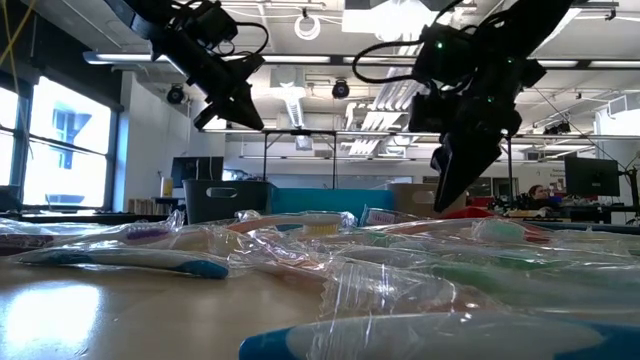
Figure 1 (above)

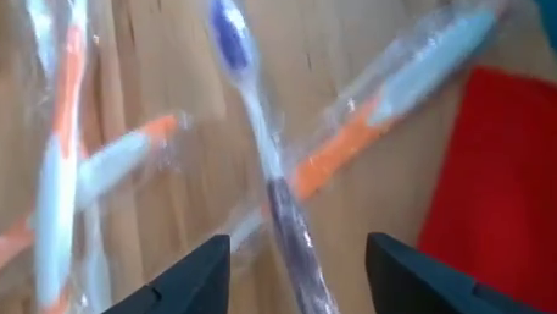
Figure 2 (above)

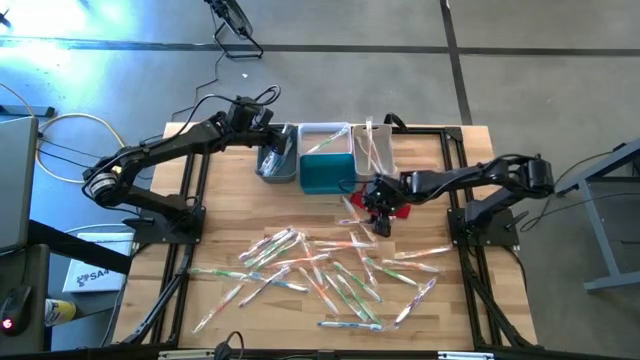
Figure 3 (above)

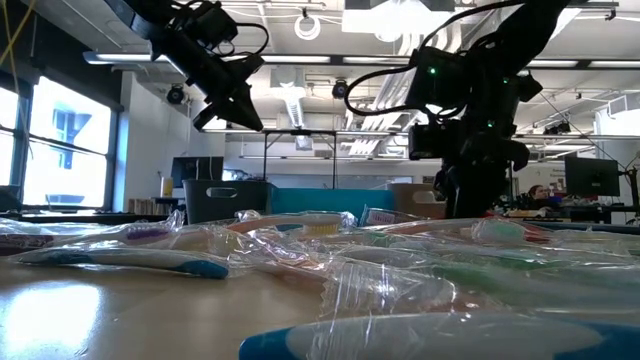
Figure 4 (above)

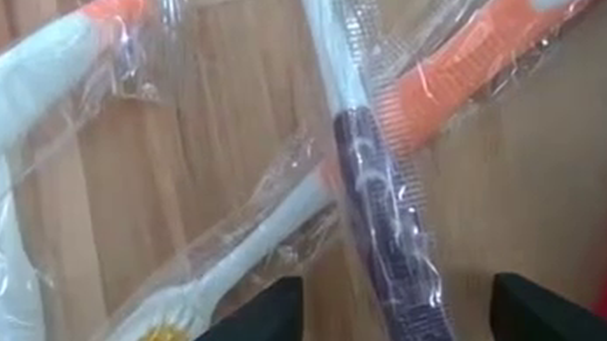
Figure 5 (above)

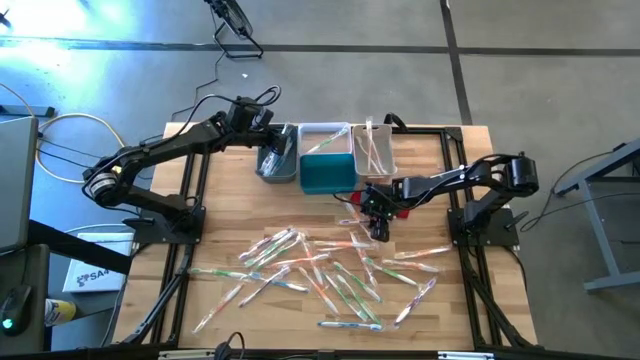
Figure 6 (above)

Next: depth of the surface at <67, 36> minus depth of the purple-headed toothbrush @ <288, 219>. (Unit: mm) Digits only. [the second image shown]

25

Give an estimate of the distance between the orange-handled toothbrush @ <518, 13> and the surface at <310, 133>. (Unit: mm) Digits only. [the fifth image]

44

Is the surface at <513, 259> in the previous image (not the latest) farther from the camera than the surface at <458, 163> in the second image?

no

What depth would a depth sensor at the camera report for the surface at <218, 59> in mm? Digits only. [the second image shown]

161

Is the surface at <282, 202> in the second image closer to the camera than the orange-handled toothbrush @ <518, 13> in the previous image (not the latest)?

no

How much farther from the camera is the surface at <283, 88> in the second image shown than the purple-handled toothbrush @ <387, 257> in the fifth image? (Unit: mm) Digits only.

59

